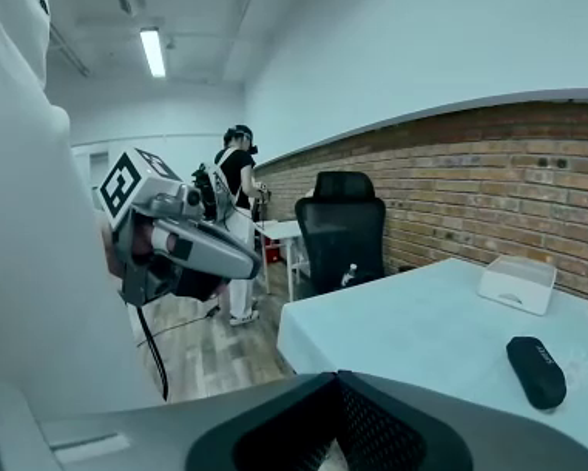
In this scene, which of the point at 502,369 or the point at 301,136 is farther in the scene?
the point at 301,136

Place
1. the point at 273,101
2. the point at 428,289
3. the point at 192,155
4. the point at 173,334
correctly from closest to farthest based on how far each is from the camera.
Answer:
the point at 428,289 → the point at 173,334 → the point at 273,101 → the point at 192,155

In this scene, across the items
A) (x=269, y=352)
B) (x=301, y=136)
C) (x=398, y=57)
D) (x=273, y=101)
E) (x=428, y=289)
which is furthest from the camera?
(x=273, y=101)

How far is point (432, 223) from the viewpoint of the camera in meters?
1.071

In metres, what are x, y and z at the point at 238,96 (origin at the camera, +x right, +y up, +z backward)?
(-1.241, 2.917, -4.673)

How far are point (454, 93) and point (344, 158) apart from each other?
3.555ft

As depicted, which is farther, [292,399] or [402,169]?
[402,169]

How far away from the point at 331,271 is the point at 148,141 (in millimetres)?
4536

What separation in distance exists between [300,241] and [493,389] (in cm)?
150.6

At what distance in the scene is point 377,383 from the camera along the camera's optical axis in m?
0.084

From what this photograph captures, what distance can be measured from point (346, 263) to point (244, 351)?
3.283ft

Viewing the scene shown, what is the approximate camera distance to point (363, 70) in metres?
1.287

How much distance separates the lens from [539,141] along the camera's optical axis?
54.4 cm

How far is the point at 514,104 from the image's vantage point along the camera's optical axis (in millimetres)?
607

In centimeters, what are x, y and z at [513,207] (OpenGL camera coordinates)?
(84.9, 13.5, -67.3)

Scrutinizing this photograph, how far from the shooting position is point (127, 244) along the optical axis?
0.208 metres

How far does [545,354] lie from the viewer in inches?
8.43

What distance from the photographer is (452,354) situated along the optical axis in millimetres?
343

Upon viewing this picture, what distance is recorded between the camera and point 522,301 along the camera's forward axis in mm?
423

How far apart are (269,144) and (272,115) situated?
41.1 centimetres

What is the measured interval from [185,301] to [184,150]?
123.56 inches

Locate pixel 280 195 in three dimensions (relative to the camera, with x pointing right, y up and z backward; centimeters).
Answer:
(-20.9, 58.8, -345.7)

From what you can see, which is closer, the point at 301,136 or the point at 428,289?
the point at 428,289
